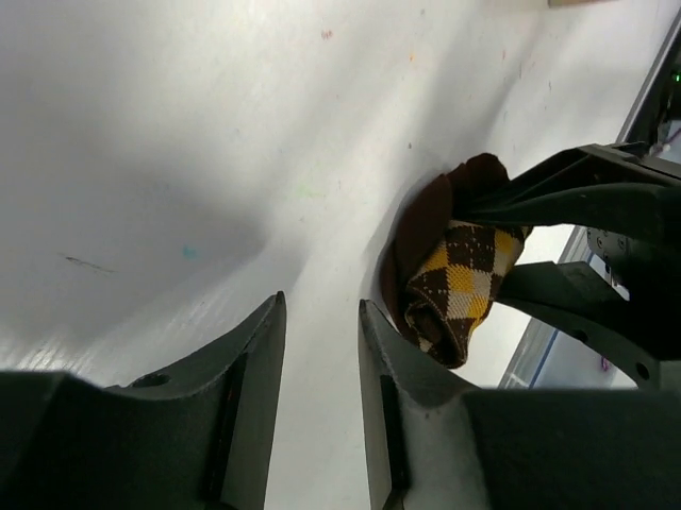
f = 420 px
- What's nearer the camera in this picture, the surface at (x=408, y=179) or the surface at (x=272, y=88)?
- the surface at (x=272, y=88)
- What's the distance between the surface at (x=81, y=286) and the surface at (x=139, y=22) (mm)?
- 83 mm
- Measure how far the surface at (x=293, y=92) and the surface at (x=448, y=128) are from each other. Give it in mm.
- 113 mm
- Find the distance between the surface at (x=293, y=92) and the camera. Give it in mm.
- 165 mm
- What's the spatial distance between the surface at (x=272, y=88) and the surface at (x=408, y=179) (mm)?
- 97 mm
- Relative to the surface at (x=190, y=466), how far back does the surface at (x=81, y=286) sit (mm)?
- 69 mm
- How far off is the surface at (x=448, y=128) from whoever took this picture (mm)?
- 242 mm
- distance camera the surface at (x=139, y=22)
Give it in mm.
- 123 mm
